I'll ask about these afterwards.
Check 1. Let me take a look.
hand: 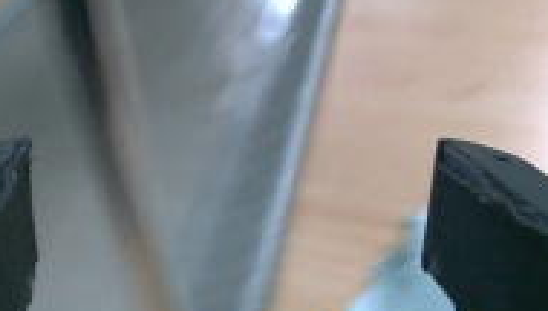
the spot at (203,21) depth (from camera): 42 centimetres
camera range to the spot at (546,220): 8 centimetres
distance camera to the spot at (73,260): 25 centimetres
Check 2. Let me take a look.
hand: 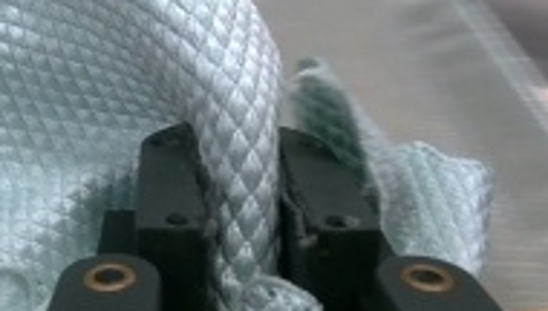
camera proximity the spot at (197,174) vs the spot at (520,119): the spot at (197,174)
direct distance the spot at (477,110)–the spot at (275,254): 44 centimetres
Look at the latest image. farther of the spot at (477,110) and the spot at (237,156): the spot at (477,110)
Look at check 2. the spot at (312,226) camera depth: 8 centimetres
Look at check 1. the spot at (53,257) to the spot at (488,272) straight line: 21 centimetres
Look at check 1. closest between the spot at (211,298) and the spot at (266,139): the spot at (211,298)
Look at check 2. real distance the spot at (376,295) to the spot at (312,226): 1 centimetre
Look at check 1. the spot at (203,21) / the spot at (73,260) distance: 22 centimetres
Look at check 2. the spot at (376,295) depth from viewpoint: 7 centimetres
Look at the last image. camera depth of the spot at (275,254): 9 centimetres
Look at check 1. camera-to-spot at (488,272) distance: 9 centimetres
